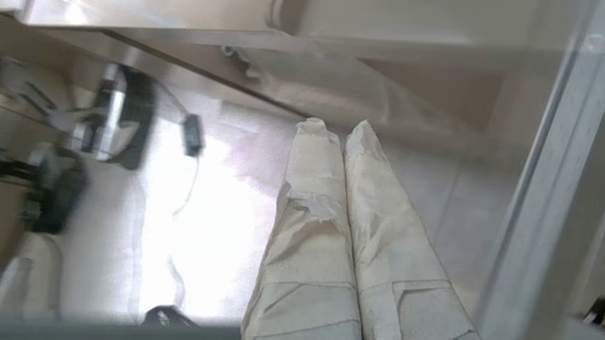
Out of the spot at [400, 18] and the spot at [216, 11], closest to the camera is the spot at [400, 18].
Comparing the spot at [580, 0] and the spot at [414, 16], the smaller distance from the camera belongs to the spot at [580, 0].
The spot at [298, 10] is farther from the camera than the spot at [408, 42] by 13.2 centimetres.
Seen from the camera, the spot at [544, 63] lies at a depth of 36.2 centimetres.
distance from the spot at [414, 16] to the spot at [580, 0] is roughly 14.9 centimetres
